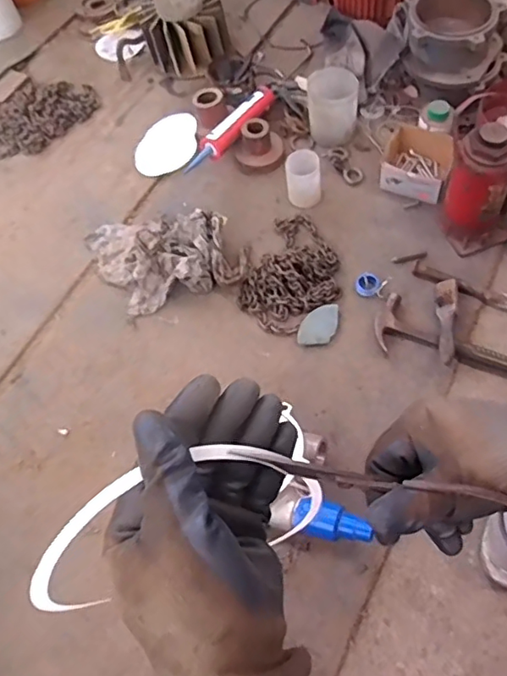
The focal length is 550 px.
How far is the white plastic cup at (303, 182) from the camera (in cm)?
124.4
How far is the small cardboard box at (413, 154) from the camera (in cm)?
127.7
